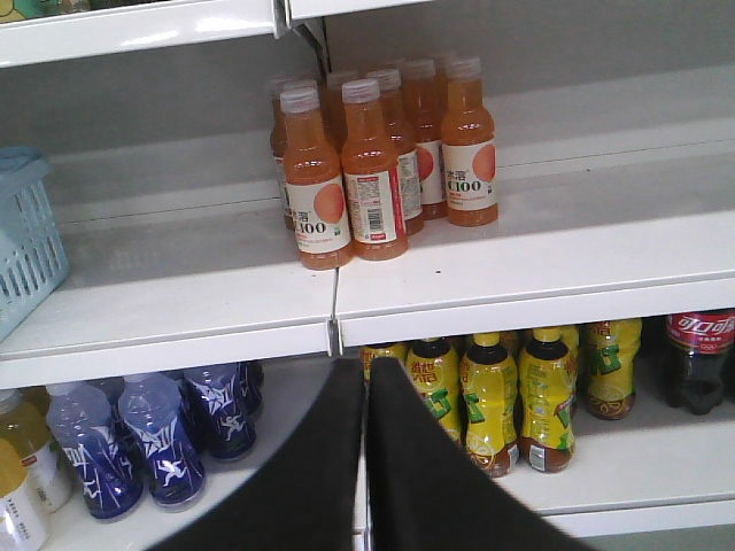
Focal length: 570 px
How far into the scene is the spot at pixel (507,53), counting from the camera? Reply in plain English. Along the camera's viewing axis, the spot at pixel (507,53) is 78 centimetres out.
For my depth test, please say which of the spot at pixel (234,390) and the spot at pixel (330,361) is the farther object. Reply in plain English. As for the spot at pixel (234,390) and the spot at pixel (330,361), the farther away is the spot at pixel (330,361).
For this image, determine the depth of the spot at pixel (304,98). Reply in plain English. The depth of the spot at pixel (304,98) is 59 centimetres.
